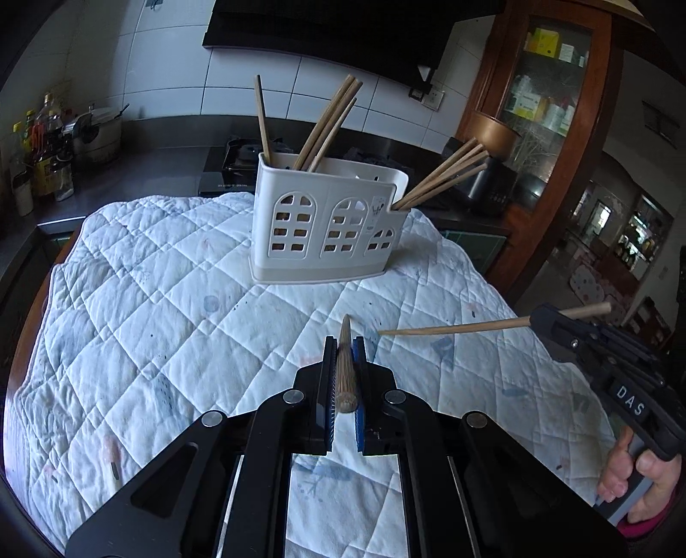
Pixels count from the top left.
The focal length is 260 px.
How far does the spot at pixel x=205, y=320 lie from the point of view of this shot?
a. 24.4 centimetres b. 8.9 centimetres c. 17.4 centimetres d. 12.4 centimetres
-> a
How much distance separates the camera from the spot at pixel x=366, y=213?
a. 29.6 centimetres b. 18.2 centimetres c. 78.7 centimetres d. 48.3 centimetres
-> a
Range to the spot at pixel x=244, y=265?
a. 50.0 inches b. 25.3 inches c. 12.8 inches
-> c
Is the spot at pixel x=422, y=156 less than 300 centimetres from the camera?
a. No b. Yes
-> b
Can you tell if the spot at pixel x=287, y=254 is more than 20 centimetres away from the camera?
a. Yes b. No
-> a
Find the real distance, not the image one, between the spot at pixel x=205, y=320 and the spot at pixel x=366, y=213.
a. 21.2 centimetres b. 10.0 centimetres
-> a
